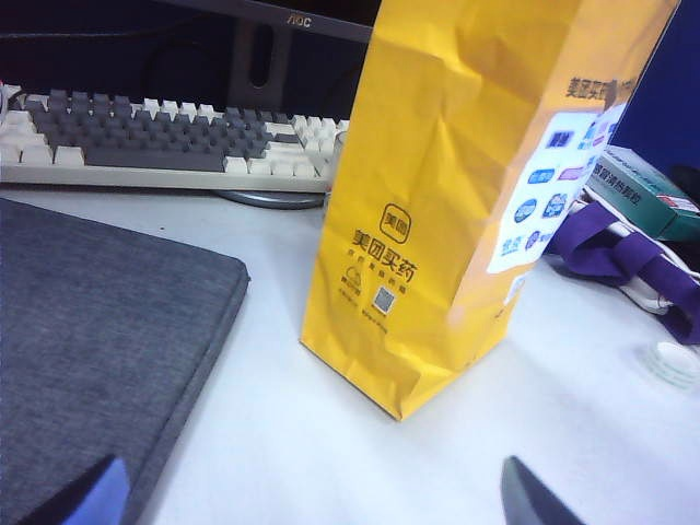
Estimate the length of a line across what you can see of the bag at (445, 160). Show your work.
True span ≈ 13.1 cm
Endpoints: (352, 111), (561, 222)
Span in pixels = √((561 − 352)² + (222 − 111)²) = 237 px
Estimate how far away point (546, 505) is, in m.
0.08
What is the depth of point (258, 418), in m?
0.29
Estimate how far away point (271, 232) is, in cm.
47.4
